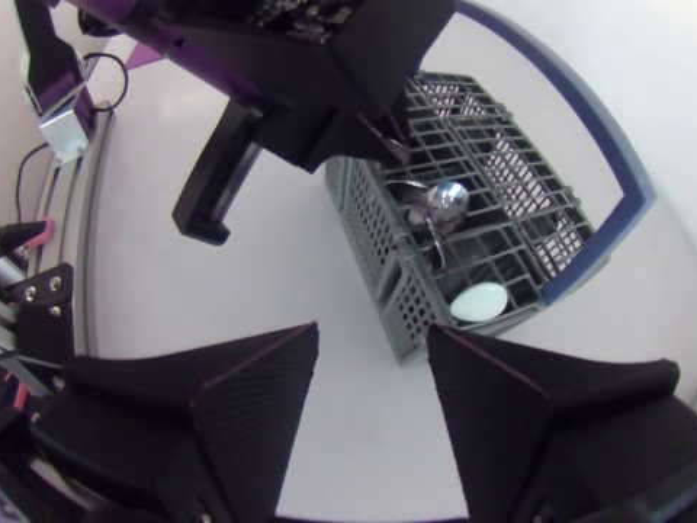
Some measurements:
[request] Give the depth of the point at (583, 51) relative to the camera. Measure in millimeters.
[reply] Approx. 473 mm.
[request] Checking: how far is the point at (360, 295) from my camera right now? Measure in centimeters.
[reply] Approx. 28.8 cm.
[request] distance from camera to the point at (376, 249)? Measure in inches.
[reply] Approx. 9.4 in.
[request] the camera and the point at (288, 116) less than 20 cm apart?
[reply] Yes.
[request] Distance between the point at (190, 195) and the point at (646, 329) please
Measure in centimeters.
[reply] Approx. 48.5 cm.
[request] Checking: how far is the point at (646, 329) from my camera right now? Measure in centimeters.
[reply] Approx. 28.7 cm.
